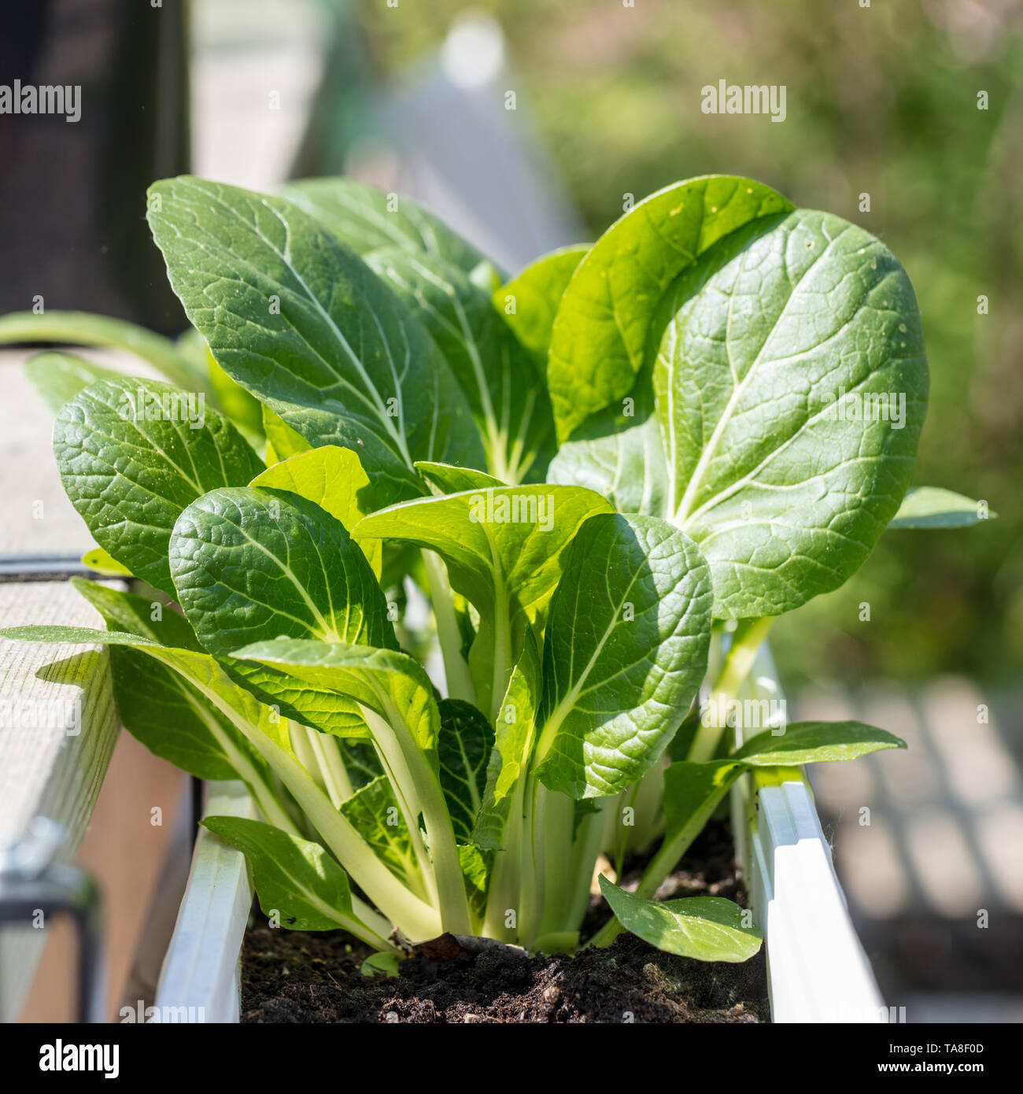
> What's the depth of the surface at [92, 238] in this frame? Roughly is fine.
681 mm
> The surface at [758, 200] or the surface at [125, 230], farther from camera?
the surface at [125, 230]
> what's the real distance the green leaf @ [789, 407] to the surface at [92, 238]
Roughly is fine.
342 mm
> I want to know how far the surface at [758, 200] is from the surface at [711, 880]. Roughly is fine.
213 mm
> From this vantage point, how far off is the green leaf @ [789, 407]? Roughly is fine.
465 mm
> From this vantage point, how far off is the surface at [711, 880]? Roughly is fine.
529 mm
